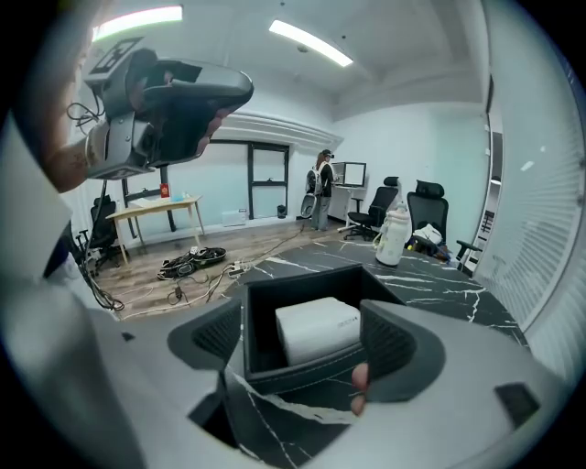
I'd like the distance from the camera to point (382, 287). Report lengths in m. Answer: roughly 0.19m
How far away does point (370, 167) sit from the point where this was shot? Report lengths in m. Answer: roughly 2.46m
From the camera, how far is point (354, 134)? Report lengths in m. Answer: roughly 2.56m
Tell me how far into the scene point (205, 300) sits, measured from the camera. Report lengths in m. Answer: roughly 1.01m
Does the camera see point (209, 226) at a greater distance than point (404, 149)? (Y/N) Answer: Y
